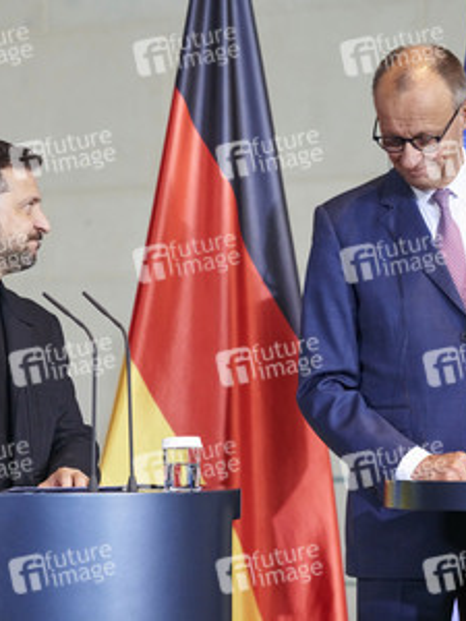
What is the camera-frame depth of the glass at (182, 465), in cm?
488.0
